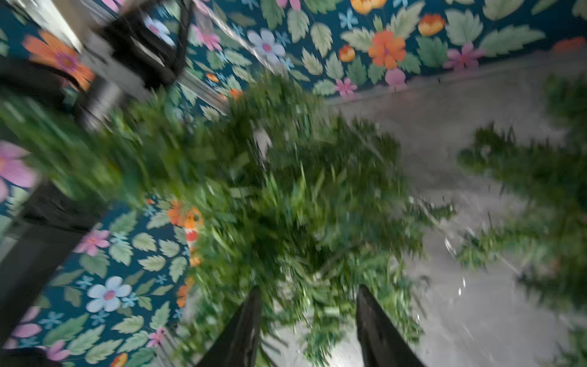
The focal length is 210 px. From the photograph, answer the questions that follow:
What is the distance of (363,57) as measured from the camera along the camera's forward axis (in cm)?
42.8

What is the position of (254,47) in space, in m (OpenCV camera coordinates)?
(-0.116, -0.290, 0.485)

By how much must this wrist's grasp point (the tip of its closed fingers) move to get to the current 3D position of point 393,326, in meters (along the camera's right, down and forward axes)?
(0.029, -0.006, -0.028)

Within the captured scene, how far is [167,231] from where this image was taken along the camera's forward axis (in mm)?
681

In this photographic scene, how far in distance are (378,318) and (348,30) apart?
439mm

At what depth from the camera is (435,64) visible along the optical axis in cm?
39.4

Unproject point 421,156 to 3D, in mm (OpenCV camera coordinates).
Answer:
(218, -38, 379)

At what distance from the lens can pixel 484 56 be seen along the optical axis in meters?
0.354

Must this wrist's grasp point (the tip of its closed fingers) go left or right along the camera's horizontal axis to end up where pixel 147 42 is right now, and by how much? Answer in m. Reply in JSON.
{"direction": "left", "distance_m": 0.150}

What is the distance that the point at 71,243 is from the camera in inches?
8.66

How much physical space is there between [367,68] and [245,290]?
1.512ft

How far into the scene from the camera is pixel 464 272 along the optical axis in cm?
29.7

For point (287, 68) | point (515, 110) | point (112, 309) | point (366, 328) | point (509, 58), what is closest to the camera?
point (366, 328)

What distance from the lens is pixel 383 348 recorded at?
6.1 centimetres

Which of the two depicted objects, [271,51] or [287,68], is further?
[287,68]

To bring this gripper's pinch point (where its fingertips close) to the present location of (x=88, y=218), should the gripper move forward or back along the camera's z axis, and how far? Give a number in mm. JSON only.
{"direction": "forward", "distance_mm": 125}

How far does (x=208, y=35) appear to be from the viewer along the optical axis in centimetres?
49.2

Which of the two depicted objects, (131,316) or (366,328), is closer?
(366,328)

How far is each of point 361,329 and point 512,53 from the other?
1.587 ft

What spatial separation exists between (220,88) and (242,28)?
289mm

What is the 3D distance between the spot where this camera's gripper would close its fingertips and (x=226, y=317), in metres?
0.082

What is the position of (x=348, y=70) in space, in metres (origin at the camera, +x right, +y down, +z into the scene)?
(0.103, -0.230, 0.467)

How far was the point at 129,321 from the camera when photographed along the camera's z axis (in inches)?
24.25

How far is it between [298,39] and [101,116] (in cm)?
36.6

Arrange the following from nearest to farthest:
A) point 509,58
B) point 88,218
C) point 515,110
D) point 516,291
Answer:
point 88,218 → point 516,291 → point 515,110 → point 509,58

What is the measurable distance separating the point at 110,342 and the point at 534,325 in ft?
3.061

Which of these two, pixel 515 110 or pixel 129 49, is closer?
pixel 129 49
